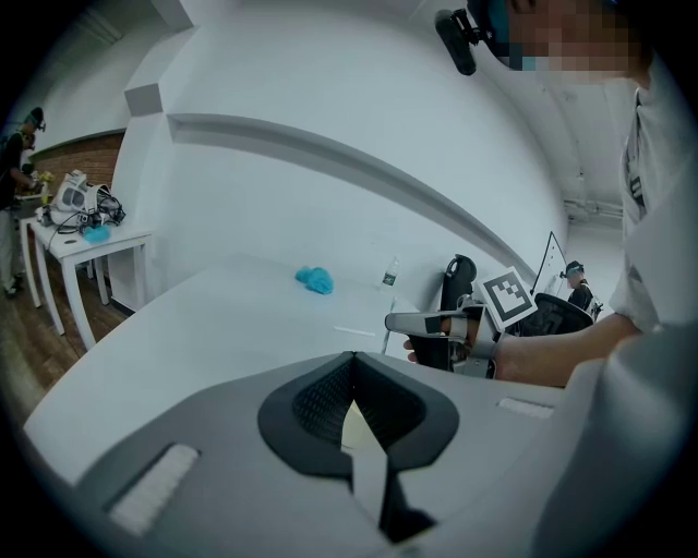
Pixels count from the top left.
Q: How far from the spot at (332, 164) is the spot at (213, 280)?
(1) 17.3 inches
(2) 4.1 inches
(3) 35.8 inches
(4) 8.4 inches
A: (3) 35.8 inches
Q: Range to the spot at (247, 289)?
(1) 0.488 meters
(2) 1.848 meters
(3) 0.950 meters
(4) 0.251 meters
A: (1) 0.488 meters
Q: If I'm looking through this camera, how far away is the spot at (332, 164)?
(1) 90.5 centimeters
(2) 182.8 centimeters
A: (1) 90.5 centimeters
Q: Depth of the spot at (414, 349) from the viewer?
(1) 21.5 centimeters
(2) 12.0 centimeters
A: (1) 21.5 centimeters
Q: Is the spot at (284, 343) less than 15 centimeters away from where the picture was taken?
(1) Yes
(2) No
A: (2) No
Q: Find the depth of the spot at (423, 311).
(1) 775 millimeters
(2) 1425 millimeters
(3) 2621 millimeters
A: (2) 1425 millimeters
